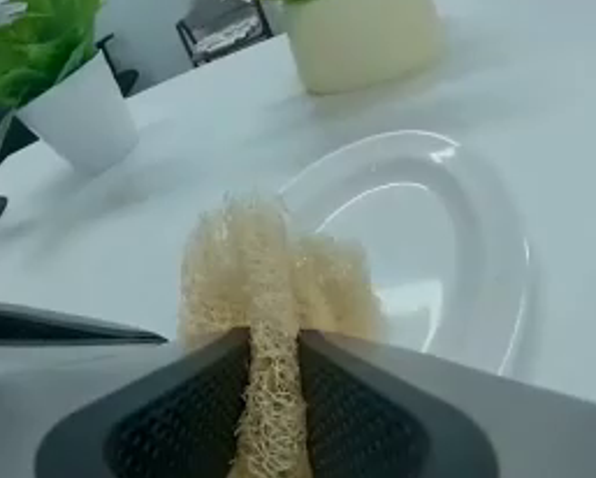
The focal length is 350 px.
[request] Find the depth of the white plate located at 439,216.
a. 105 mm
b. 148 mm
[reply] b
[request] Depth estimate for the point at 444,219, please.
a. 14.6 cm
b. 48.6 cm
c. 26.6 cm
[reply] a
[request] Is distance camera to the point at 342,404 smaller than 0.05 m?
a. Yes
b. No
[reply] b
